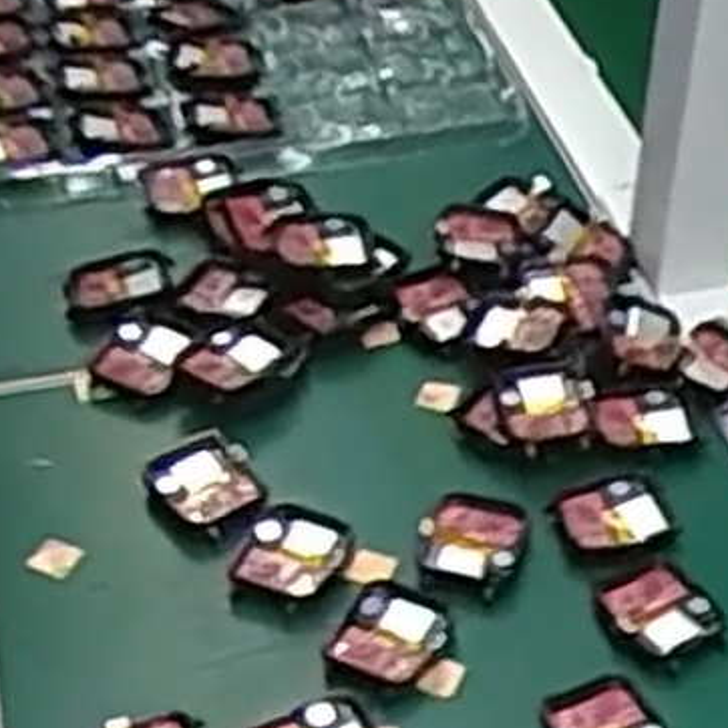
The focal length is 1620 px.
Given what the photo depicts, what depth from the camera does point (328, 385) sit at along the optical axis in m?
0.683

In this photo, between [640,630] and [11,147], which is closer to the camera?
[640,630]

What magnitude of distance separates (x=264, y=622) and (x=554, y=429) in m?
0.143

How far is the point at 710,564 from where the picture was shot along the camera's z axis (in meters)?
0.594

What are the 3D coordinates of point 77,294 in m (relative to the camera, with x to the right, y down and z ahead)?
(-0.124, -0.030, 0.725)

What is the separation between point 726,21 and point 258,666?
31.3cm

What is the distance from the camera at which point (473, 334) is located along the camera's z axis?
2.271 feet

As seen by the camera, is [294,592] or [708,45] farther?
[708,45]

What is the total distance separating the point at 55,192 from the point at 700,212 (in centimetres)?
30.5

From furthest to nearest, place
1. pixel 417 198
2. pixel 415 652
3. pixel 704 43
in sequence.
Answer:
pixel 417 198 → pixel 704 43 → pixel 415 652

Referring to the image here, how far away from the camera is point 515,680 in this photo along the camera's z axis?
555mm

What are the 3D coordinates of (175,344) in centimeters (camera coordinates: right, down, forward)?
(-7.8, -0.7, 68.7)

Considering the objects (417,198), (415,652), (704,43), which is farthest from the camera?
(417,198)

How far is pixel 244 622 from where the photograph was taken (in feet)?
1.908

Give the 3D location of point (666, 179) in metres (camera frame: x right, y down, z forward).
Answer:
(0.130, -0.079, 0.696)

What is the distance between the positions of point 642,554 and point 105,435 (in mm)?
225

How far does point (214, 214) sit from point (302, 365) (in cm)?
10.0

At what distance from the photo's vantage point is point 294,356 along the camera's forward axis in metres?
0.666

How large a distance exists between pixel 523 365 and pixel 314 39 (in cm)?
29.5

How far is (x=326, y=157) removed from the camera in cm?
79.4

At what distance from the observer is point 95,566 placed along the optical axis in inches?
23.99

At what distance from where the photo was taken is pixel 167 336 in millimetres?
687

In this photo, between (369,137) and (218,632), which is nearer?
(218,632)
